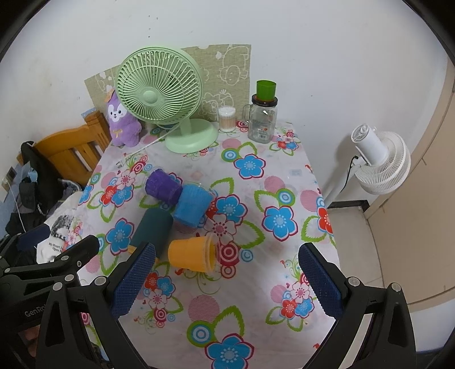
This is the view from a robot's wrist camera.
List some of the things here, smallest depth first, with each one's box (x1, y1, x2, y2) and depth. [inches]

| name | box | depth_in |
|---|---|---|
| cotton swab container | [168, 232, 218, 274] | 10.7 |
| green desk fan | [115, 47, 218, 154] | 11.7 |
| green cup | [130, 208, 173, 258] | 12.7 |
| cotton swab container | [174, 183, 213, 228] | 13.5 |
| purple cup | [145, 168, 183, 206] | 14.5 |
| green cup | [256, 80, 276, 102] | 15.3 |
| glass mason jar | [243, 94, 278, 144] | 17.6 |
| purple plush toy | [107, 91, 142, 147] | 19.6 |
| cotton swab container | [218, 106, 236, 132] | 20.6 |

